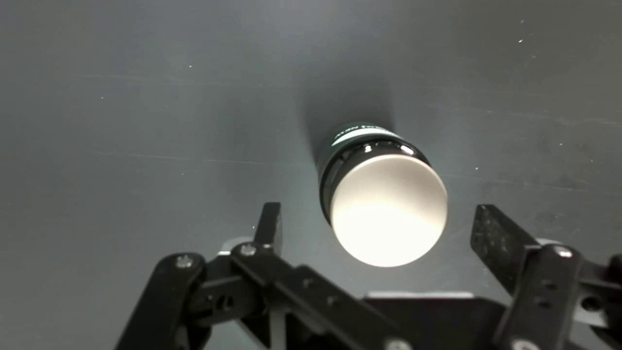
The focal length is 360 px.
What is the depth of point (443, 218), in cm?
16.7
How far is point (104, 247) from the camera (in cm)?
29.4
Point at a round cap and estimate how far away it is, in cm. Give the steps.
Pixel: (389, 197)
Endpoints: (330, 210), (447, 210)
Apparent size = 447 − 330 = 117 px
Real size ≈ 5.4 cm
Depth = focal length × real size / apparent size = 360 × 5.4 / 117 = 16.6 cm
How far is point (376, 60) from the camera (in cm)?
25.8
